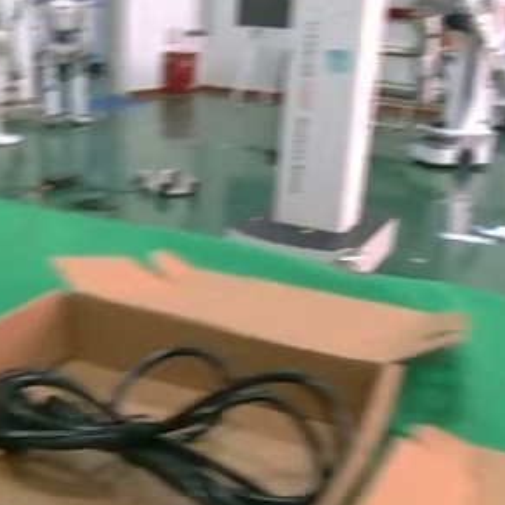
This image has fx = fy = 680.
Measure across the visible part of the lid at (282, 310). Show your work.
Physical span ≈ 30.5 cm
Edges: (53, 262), (446, 345)
Span in pixels = √((446 - 53)² + (345 - 262)²) = 402 px
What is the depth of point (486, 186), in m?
4.883
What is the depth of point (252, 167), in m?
5.099
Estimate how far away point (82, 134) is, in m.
5.938
